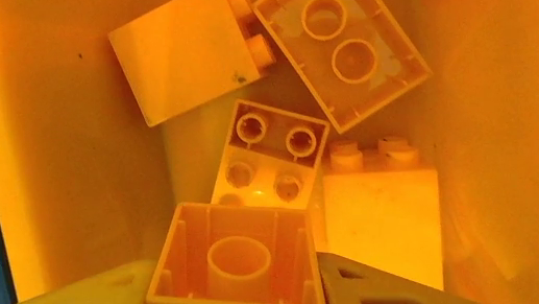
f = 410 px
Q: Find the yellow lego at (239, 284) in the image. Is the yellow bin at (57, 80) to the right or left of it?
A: left
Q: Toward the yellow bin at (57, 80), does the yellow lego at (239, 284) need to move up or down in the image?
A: up
